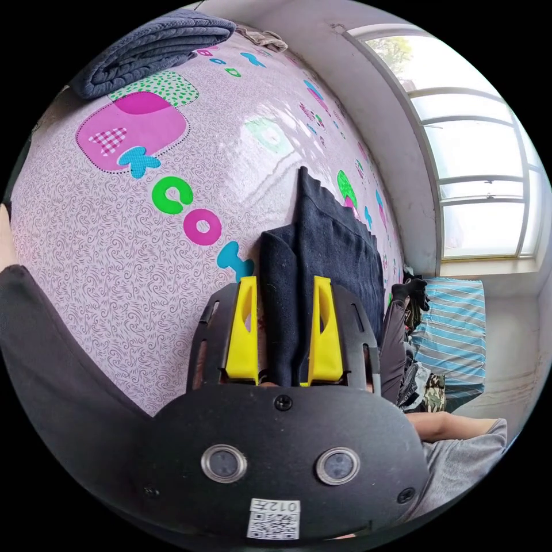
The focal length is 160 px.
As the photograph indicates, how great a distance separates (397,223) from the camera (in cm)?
118.3

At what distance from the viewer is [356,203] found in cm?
44.9

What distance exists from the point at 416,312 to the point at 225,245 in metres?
1.441

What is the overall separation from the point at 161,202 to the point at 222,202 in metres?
0.064

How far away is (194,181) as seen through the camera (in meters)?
0.135

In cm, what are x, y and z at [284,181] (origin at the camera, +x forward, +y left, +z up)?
(22.5, -1.0, 15.2)

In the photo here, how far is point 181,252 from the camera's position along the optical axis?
0.129 metres

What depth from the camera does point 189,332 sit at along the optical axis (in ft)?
0.432

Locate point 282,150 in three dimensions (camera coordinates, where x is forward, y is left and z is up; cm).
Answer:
(22.7, -0.7, 22.2)

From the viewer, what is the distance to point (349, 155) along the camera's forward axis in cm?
49.4

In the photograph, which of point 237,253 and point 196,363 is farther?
point 237,253

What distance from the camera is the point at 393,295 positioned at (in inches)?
30.41

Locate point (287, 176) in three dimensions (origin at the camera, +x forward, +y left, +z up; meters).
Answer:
(0.230, -0.014, 0.166)

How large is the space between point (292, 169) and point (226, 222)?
6.80 inches

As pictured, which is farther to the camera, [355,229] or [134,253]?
[355,229]

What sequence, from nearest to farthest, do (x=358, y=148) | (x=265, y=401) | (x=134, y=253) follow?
(x=265, y=401), (x=134, y=253), (x=358, y=148)

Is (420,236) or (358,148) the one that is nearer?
(358,148)

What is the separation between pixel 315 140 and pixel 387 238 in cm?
73.4

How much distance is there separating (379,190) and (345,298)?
3.554ft

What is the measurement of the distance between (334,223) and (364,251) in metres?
0.182

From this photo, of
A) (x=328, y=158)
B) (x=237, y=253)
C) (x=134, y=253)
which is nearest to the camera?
(x=134, y=253)

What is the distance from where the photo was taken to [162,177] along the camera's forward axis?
11.3 cm

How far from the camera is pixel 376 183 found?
0.788m
